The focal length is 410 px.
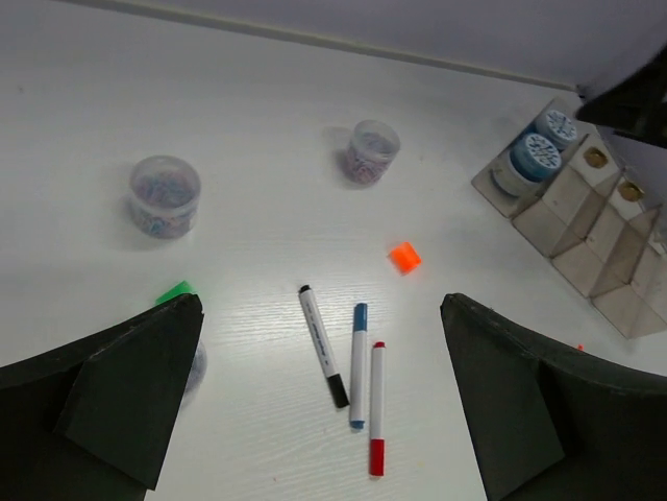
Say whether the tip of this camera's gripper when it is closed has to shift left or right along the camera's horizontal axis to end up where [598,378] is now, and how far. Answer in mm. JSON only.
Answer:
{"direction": "right", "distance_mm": 51}

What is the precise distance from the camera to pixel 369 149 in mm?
470

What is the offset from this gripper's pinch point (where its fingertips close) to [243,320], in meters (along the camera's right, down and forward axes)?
(-0.081, 0.044, 0.233)

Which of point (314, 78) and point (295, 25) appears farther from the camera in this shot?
point (295, 25)

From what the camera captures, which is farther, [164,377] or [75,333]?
[75,333]

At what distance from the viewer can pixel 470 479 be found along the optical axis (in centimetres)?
39.6

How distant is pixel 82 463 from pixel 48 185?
0.372 metres

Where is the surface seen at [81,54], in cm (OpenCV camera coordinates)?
(-27.8, -22.0, 44.0)

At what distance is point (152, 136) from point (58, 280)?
6.96 inches

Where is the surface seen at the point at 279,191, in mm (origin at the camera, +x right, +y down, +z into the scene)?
(-64, -73, 458)

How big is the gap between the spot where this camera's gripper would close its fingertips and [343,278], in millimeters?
292

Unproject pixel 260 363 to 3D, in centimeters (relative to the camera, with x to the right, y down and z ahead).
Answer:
(-7.0, 9.7, 37.0)

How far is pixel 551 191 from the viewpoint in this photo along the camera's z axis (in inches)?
25.38

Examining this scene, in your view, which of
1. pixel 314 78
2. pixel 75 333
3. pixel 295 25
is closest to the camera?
pixel 75 333

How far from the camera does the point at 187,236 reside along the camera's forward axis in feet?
1.302

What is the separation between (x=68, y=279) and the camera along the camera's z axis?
1.123ft

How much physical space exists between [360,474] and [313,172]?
323 mm

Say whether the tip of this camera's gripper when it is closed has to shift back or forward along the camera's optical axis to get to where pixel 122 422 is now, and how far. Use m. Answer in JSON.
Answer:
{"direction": "back", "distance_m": 0.052}

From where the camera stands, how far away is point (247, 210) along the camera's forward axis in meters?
0.433

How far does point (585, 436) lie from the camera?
0.065 metres

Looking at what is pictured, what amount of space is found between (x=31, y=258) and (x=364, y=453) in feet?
1.098

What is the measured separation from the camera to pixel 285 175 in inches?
18.50

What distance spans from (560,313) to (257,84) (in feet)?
1.621

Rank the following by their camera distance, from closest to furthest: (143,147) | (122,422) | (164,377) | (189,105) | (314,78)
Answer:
(122,422), (164,377), (143,147), (189,105), (314,78)

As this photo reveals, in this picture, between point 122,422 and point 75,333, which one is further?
point 75,333

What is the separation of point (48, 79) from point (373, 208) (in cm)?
37.1

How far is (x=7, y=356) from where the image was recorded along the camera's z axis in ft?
1.001
